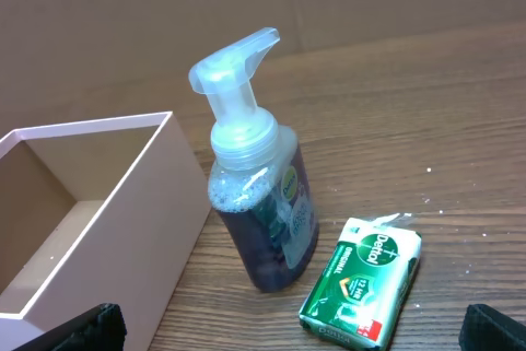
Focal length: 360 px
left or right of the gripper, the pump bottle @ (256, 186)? My answer: left.
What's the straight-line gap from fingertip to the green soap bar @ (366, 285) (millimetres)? The gap is 143 millimetres.
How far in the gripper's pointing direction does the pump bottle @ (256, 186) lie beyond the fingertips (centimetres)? Roughly 12.4 centimetres.
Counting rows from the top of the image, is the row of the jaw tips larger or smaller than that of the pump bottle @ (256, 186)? The row number is larger for the jaw tips.
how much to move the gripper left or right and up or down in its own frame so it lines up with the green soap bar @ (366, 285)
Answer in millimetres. Shift 50 millimetres right and 75 millimetres down.
